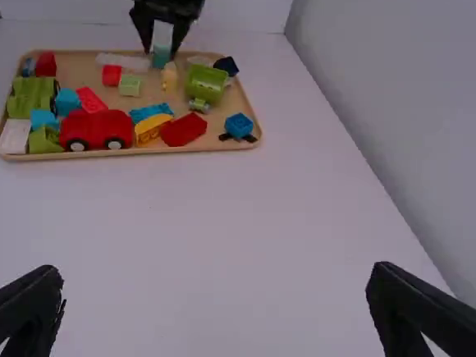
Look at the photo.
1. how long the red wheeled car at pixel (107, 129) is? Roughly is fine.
It comes to about 4 inches.
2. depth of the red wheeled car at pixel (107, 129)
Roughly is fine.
I'd say 17 inches.
